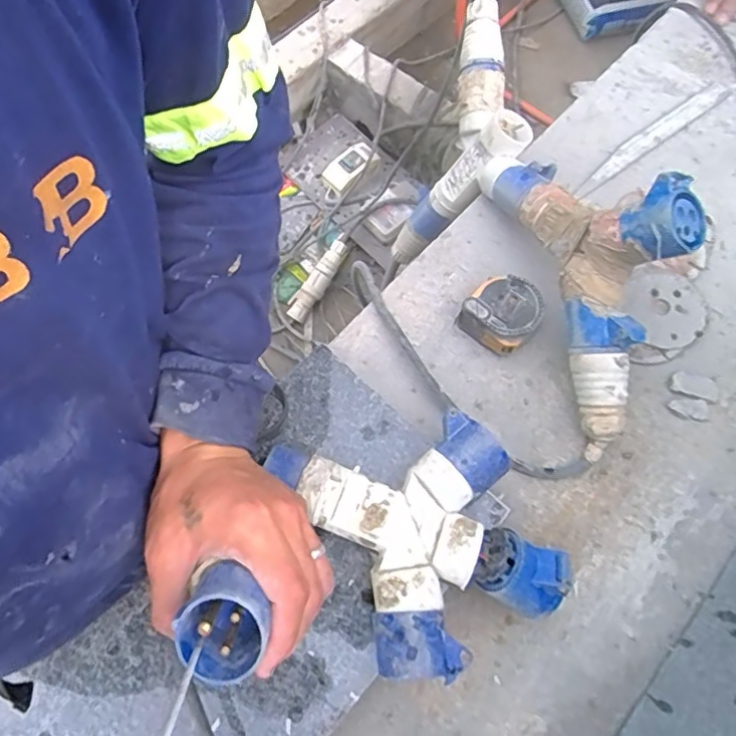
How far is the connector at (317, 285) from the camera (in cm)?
139.0
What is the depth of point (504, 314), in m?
0.557
